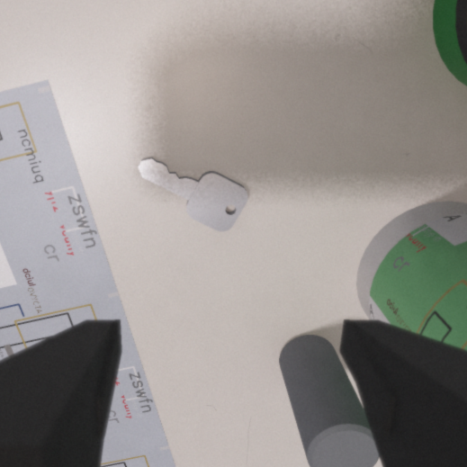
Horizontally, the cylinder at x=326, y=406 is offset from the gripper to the right.
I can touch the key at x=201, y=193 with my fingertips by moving 0.1 inches left, 0.1 inches up and 3.6 inches forward.
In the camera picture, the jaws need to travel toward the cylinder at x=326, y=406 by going down.
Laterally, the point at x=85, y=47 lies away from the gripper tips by 1.7 inches left.
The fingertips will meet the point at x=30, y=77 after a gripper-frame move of 2.5 inches left, 1.7 inches up and 3.7 inches forward.
